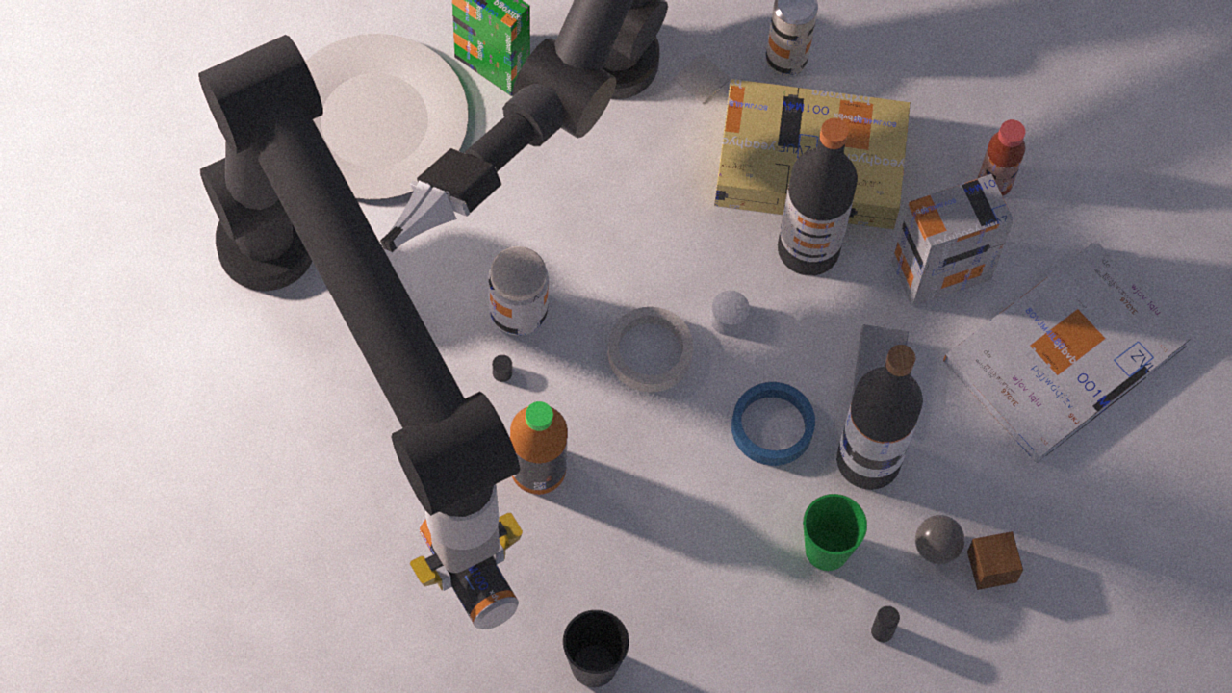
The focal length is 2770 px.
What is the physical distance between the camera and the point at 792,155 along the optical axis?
10.872 feet

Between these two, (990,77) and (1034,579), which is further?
(990,77)

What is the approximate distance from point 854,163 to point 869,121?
60 millimetres

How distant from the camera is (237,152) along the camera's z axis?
2784 millimetres

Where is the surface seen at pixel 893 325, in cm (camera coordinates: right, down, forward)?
(33.0, -2.5, 329.3)

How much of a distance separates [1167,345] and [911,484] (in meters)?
0.353

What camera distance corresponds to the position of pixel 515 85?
312.7 centimetres

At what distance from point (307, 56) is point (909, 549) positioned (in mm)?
957

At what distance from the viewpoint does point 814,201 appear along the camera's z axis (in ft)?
10.309

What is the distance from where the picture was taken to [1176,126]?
3412 mm

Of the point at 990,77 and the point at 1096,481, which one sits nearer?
the point at 1096,481

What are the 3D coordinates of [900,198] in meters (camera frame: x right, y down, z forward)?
(0.338, -0.176, 3.296)

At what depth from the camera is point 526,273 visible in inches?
125.29

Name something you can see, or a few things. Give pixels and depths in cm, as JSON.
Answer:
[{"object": "cylinder", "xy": [730, 313], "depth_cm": 325.7}]

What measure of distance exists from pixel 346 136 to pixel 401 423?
745mm

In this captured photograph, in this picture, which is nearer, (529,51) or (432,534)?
(432,534)

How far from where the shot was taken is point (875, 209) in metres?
3.300

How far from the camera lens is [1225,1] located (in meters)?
3.486
